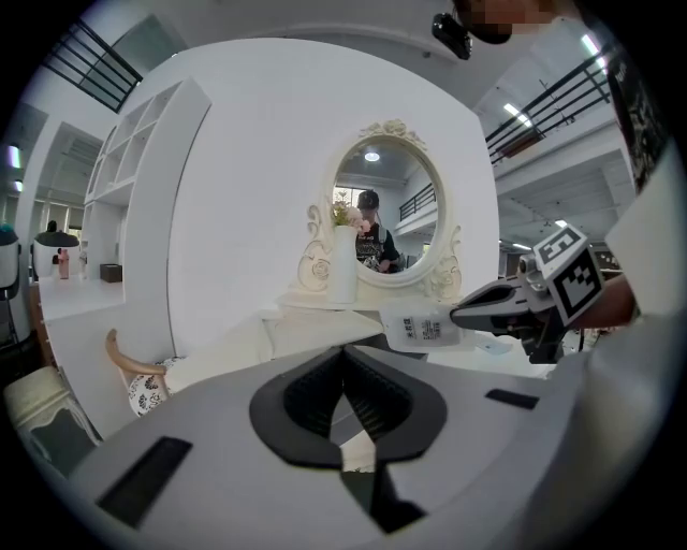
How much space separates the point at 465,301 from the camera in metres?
0.194

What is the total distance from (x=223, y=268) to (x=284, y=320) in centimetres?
44.1

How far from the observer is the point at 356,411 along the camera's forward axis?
8.5cm

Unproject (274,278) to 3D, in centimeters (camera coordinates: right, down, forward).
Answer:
(-25.6, 2.7, 57.6)

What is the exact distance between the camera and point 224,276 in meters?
0.575

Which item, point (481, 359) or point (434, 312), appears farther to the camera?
point (481, 359)

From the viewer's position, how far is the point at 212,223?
0.562 metres

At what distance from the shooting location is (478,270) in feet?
1.999

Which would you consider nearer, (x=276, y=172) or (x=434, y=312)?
(x=434, y=312)

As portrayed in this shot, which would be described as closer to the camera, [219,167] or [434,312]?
[434,312]

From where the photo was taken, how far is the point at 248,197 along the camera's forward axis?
55.9cm

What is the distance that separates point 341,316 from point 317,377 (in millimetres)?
334

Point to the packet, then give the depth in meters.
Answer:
(420,324), 0.220 meters

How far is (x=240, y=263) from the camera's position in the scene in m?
0.573

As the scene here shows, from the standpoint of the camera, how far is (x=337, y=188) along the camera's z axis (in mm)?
578

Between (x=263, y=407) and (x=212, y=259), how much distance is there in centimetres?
74.5

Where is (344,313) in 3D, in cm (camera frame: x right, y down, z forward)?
(0.3, 11.3, 42.9)

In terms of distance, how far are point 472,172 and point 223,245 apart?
1.188 meters
